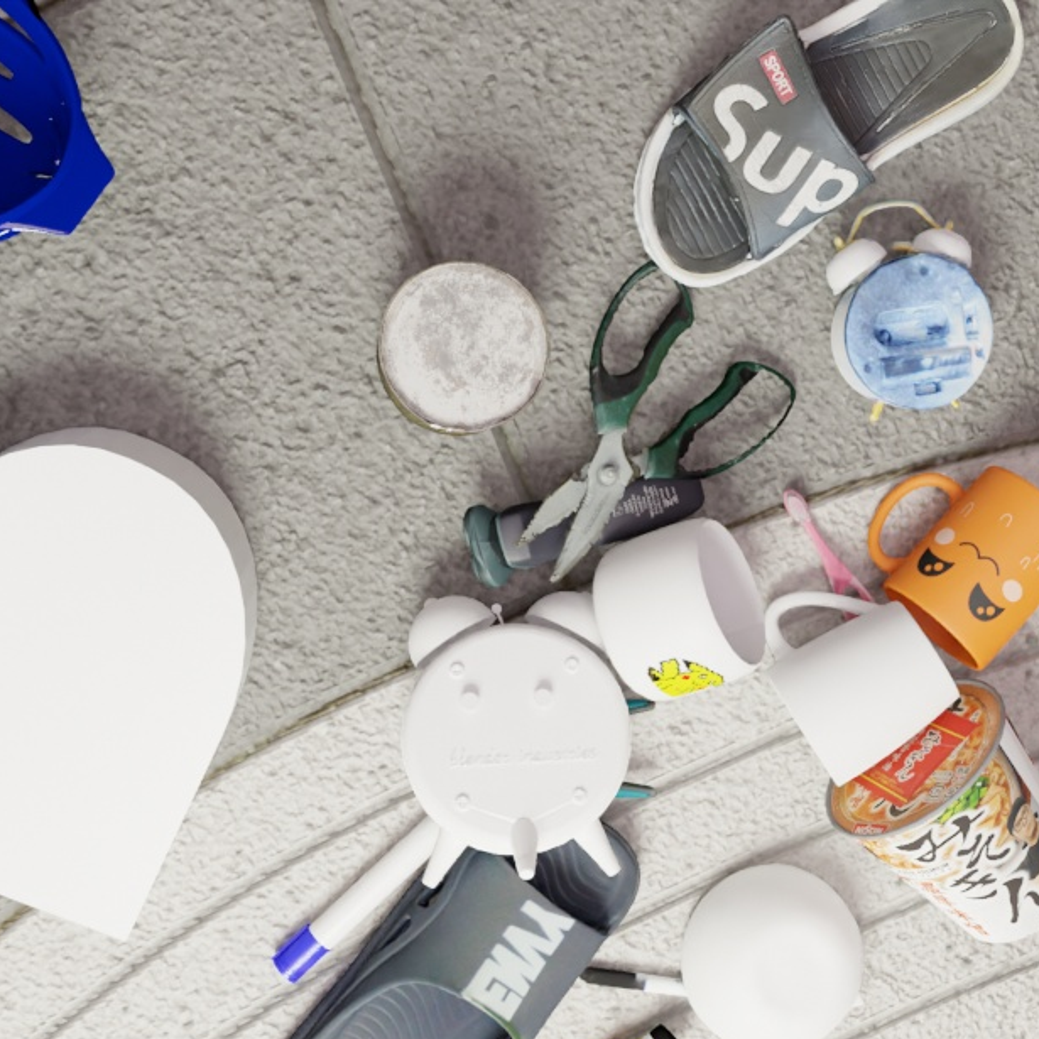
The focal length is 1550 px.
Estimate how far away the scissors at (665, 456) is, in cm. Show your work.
Edges: (748, 361), (551, 582)
Actual size across the line of sight ≈ 16.9 cm
Size in the image = √((748 − 551)² + (582 − 361)²) = 296 px
Distance from the camera = focal length × actual size ÷ size in the image = 1550 × 16.9 ÷ 296 = 88.5 cm
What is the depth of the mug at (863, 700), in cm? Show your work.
Edges: (783, 595), (886, 757)
Actual size across the line of sight ≈ 11.3 cm
Size in the image = √((886 − 783)² + (757 − 595)²) = 192 px
Distance from the camera = focal length × actual size ÷ size in the image = 1550 × 11.3 ÷ 192 = 91.2 cm
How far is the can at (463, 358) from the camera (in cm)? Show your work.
Edges: (463, 261), (463, 435)
Actual size across the line of sight ≈ 9.5 cm
Size in the image = 435 − 261 = 174 px
Distance from the camera = focal length × actual size ÷ size in the image = 1550 × 9.5 ÷ 174 = 84.6 cm
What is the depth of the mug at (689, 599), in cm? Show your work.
Edges: (654, 530), (702, 691)
Actual size across the line of sight ≈ 9.5 cm
Size in the image = √((702 − 654)² + (691 − 530)²) = 168 px
Distance from the camera = focal length × actual size ÷ size in the image = 1550 × 9.5 ÷ 168 = 87.6 cm
